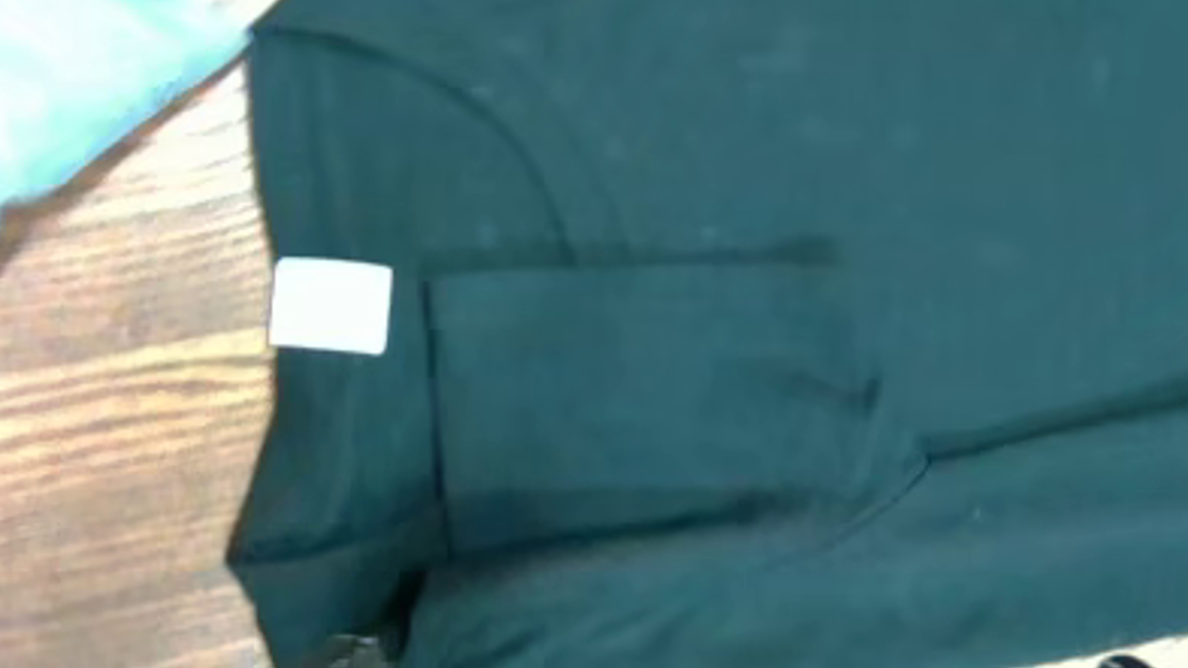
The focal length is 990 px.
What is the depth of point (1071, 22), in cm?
39.5
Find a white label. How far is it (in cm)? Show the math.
Location: (331, 294)
Edges: (274, 300), (389, 311)
Span in pixels = sqrt((389 - 274)**2 + (311 - 300)**2) = 116 px
True span ~ 3.5 cm
Distance = focal length * true span / span in pixels = 990 * 3.5 / 116 = 29.9 cm
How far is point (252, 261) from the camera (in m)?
0.31
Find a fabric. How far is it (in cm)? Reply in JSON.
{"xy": [983, 173], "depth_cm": 38.6}
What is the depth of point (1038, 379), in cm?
39.8
